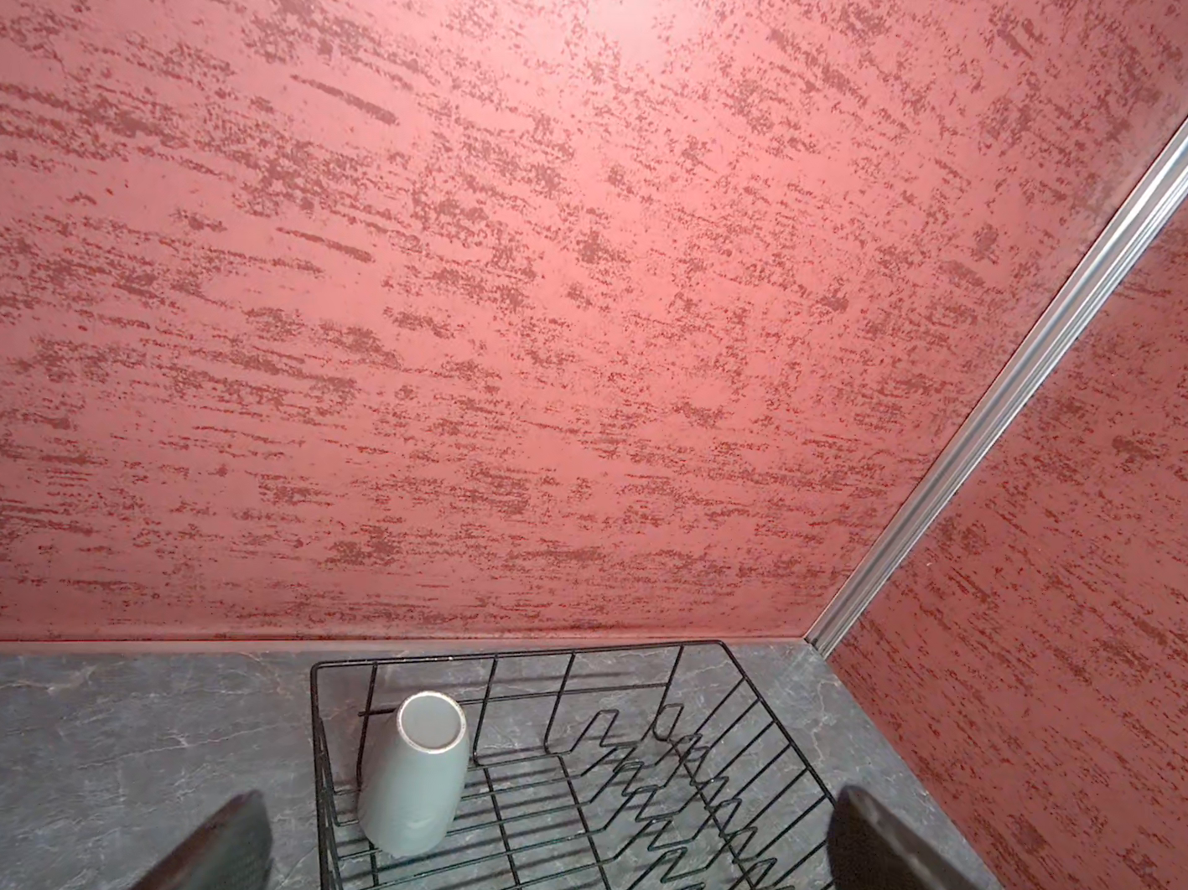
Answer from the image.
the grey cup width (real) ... 7.6 cm
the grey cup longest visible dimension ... 12.4 cm
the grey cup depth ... 40.8 cm
